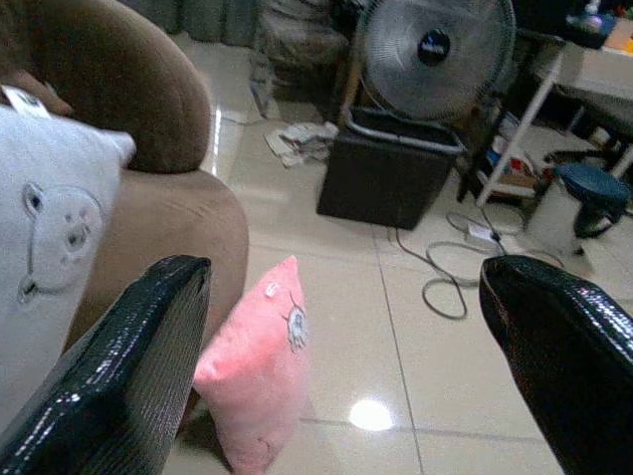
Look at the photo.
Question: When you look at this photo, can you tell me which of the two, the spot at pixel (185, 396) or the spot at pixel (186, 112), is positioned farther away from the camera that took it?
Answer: The spot at pixel (186, 112).

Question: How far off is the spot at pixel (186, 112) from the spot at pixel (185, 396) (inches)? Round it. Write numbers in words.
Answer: Thirty-one inches.

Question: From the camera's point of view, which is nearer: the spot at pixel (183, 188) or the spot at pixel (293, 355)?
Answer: The spot at pixel (293, 355).

